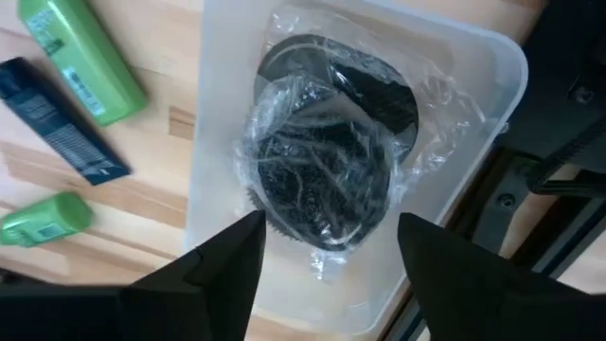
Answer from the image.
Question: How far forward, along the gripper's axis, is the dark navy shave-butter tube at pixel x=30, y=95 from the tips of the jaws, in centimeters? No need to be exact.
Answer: Ignoring sideways offset, the dark navy shave-butter tube at pixel x=30, y=95 is ahead of the fingertips along the tool axis by 12 cm.

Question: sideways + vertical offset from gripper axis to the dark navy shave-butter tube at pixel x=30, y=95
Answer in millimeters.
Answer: Aligning the claw with the dark navy shave-butter tube at pixel x=30, y=95 in the end effector's frame takes 196 mm left and 33 mm up.

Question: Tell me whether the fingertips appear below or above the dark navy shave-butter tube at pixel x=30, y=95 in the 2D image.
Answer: In the 2D image, the fingertips are below the dark navy shave-butter tube at pixel x=30, y=95.

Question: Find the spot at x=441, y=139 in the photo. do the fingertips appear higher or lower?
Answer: In the photo, the fingertips appear lower than the spot at x=441, y=139.

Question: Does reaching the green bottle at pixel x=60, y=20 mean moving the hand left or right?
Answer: For alignment with the green bottle at pixel x=60, y=20, the direction of travel is left.

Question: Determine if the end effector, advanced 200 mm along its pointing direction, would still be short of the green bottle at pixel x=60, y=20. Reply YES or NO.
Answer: NO

